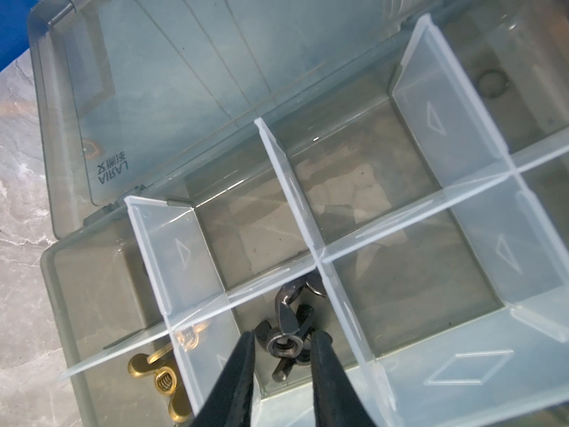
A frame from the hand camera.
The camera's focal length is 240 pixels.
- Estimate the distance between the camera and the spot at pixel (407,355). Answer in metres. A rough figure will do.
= 0.13
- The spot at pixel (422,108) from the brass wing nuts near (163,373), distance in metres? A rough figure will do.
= 0.21
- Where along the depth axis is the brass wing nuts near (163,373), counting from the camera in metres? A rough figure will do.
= 0.16
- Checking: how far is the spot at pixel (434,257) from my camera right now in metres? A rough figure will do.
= 0.14
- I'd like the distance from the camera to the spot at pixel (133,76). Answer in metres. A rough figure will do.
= 0.19
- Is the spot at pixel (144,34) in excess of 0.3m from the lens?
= No.
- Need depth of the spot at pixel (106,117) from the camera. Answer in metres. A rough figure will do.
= 0.19
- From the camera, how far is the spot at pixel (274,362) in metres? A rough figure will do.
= 0.15
